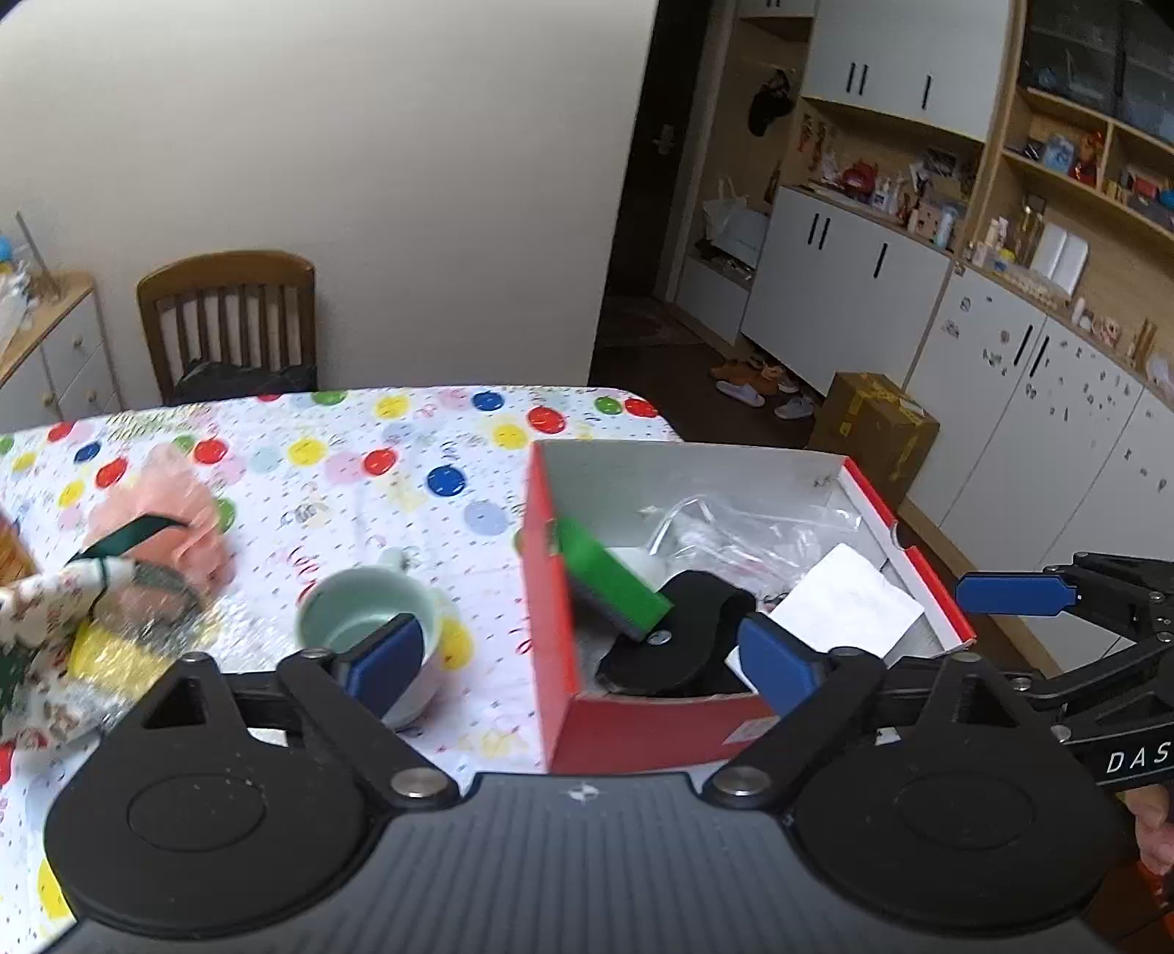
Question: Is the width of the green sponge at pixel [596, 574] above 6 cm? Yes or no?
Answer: No.

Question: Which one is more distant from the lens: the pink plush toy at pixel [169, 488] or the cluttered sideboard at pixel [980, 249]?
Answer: Farther: the cluttered sideboard

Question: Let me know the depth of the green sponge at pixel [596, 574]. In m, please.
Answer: The camera is 0.319 m from the green sponge at pixel [596, 574].

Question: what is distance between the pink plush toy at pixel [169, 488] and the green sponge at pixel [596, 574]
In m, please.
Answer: The distance is about 0.309 m.

